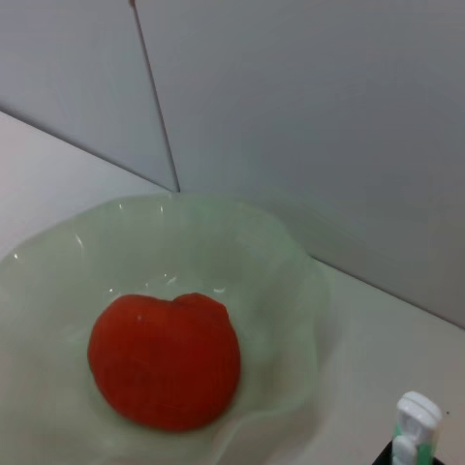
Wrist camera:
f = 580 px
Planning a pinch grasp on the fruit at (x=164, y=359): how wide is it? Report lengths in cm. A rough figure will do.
9 centimetres.

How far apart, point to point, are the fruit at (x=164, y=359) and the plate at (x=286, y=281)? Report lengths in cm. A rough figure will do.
10 centimetres.

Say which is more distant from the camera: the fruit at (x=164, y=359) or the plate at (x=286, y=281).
The plate.

